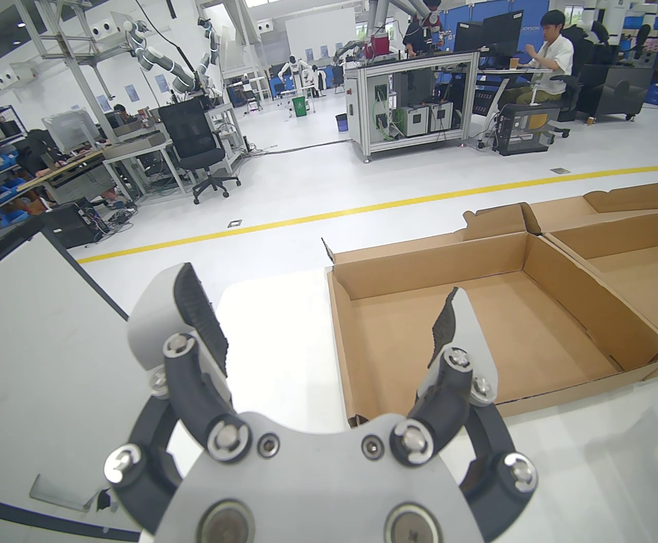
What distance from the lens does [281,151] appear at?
147.61 inches

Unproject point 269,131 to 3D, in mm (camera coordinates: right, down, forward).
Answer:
(-977, -2727, 4614)

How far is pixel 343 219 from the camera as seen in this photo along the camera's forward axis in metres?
1.992

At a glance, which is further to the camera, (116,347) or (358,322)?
(116,347)

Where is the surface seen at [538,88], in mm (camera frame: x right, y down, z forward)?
(2307, -1975, 2354)

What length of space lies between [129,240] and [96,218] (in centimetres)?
64.1

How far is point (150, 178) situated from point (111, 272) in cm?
217.7

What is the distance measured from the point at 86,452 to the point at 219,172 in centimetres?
338.9

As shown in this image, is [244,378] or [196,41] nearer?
[244,378]

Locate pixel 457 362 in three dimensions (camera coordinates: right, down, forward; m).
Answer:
(0.047, 0.030, 0.083)

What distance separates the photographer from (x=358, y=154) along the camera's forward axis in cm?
306.9

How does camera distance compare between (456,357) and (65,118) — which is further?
(65,118)

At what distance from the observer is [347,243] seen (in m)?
1.737

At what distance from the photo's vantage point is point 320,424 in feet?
0.925

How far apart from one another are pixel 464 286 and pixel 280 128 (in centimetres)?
528.6

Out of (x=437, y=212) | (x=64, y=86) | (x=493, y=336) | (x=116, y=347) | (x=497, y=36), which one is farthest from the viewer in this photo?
(x=64, y=86)

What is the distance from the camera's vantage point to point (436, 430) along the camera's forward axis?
0.063 m

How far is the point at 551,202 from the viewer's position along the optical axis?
567 millimetres

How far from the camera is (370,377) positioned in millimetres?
301

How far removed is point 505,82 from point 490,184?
4.270 ft

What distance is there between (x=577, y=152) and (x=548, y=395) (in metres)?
3.378

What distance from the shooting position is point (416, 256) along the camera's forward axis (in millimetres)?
382

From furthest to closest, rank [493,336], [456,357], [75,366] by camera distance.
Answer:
[75,366] → [493,336] → [456,357]
